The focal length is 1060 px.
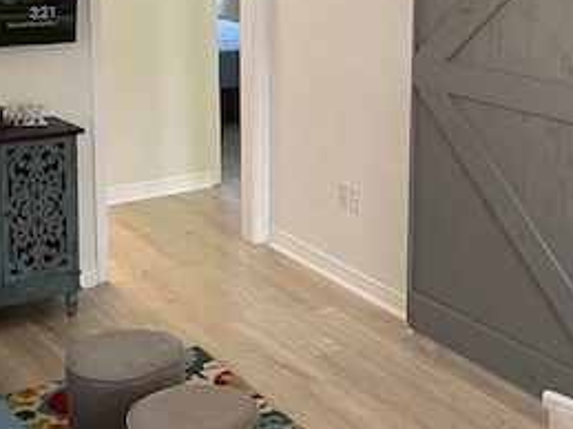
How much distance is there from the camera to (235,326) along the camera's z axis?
4.67 metres

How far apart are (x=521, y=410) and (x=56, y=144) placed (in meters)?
2.19

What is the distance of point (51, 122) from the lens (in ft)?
15.5

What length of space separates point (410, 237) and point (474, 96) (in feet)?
2.54

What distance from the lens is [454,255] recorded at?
14.1ft

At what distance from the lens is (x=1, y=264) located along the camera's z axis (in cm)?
453

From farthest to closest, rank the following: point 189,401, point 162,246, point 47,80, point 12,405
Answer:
point 162,246
point 47,80
point 12,405
point 189,401

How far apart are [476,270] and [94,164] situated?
75.2 inches

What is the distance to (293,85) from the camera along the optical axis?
5306 millimetres

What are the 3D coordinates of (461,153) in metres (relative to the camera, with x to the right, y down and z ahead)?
(0.68, -0.24, 4.12)

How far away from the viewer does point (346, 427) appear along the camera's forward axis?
12.4ft

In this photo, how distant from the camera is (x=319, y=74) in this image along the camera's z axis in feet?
16.6

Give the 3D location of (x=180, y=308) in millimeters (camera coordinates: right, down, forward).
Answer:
(-478, 419, 4865)

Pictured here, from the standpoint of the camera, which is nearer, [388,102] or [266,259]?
[388,102]

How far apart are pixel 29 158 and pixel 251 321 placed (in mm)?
1186

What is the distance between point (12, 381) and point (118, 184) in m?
2.52

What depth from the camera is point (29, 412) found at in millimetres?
3882

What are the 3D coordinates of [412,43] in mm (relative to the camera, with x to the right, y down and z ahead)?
(522, -708, 4332)

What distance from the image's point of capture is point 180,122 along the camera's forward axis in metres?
6.66

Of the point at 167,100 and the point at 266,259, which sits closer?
the point at 266,259

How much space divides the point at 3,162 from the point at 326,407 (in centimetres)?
169

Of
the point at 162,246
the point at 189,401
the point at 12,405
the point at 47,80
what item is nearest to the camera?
the point at 189,401
